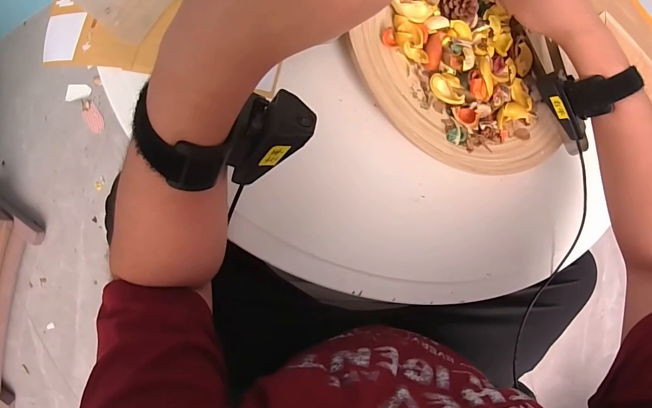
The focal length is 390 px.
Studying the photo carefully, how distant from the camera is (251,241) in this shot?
33.7 cm

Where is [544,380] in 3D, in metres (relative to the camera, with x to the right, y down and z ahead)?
(0.758, 0.653, 1.129)

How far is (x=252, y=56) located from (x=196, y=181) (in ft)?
0.281

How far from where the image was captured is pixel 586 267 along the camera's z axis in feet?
1.696

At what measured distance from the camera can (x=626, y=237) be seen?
0.915 feet

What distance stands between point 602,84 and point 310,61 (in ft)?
0.870

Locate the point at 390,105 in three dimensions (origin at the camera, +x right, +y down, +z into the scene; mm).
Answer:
(54, -86, 328)

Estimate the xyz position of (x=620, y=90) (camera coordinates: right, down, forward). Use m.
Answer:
(0.234, -0.097, 0.237)

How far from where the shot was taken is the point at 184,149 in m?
0.185

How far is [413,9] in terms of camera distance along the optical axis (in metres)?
0.340

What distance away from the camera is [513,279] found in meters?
0.396

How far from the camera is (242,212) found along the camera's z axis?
0.337 m

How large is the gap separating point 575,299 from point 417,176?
38.5cm

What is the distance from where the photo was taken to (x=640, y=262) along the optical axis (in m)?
0.265

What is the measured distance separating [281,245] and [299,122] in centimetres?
15.2

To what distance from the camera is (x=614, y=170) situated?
275mm
